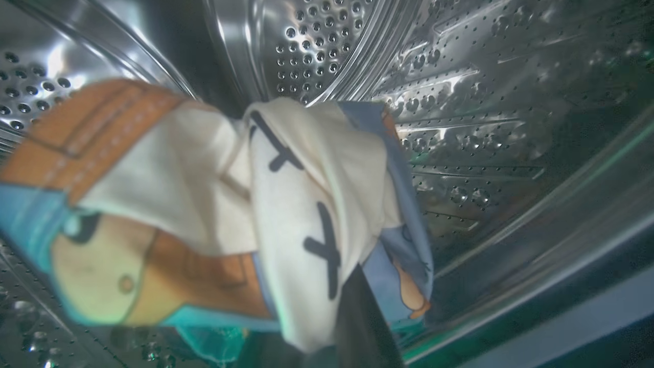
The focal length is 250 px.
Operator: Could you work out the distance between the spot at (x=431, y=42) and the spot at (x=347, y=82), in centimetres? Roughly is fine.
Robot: 9 centimeters.
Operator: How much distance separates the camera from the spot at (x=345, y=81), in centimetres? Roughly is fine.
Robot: 27 centimeters.
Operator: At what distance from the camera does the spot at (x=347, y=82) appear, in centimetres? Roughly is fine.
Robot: 27 centimeters.
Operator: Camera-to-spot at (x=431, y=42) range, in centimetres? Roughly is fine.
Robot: 24 centimeters.
